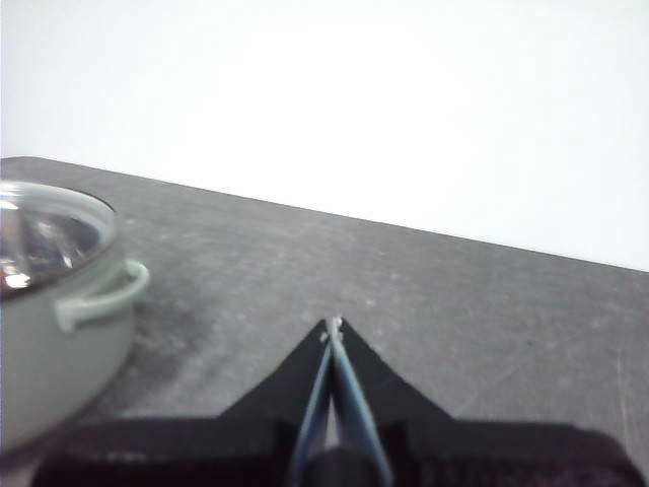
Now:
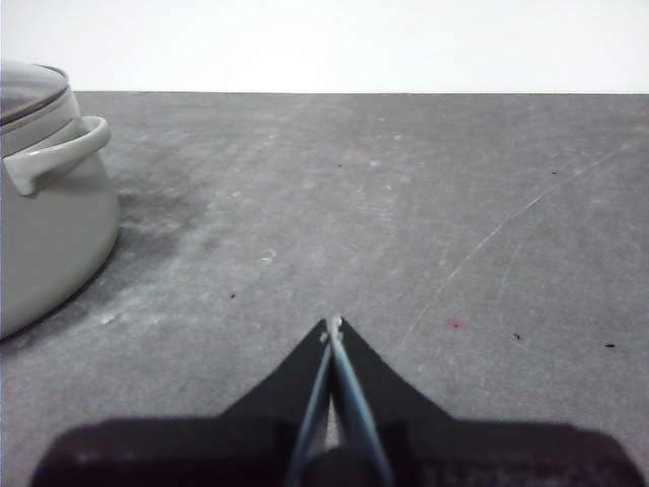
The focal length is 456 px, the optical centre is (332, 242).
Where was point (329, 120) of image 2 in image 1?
[334, 245]
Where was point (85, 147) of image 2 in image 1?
[127, 298]
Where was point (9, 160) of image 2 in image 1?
[61, 308]
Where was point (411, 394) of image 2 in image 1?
on the gripper
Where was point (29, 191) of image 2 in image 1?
[73, 332]
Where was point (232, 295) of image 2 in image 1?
hidden
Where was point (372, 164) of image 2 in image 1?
[368, 304]
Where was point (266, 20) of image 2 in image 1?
[291, 146]
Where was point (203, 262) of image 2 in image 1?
[201, 392]
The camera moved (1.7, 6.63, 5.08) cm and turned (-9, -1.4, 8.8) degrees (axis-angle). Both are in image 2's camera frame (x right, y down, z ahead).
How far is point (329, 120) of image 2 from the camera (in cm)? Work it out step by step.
In image 1: (334, 245)
Lens distortion: small
With the camera's turn undone = (334, 245) rotated by (9, 1.4, -8.8) degrees = (340, 172)
Parallax in y = 172 - 120 = 52 px
Pixels from centre = 172 - 242 = -70 px
Depth = (focal length * move down - pixels from centre * move ahead) / parallax = (456 * 6.63 - (-70) * 5.08) / 52 = (3023.28 - (-355.6)) / 52 = 3378.88 / 52 = 65.0 cm
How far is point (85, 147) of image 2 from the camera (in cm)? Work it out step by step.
In image 1: (127, 298)
Lens distortion: small
With the camera's turn undone = (127, 298) rotated by (9, 1.4, -8.8) degrees = (148, 255)
Parallax in y = 255 - 147 = 108 px
Pixels from centre = 255 - 242 = 13 px
Depth = (focal length * move down - pixels from centre * move ahead) / parallax = (456 * 6.63 - 13 * 5.08) / 108 = (3023.28 - 66.04) / 108 = 2957.24 / 108 = 27.4 cm
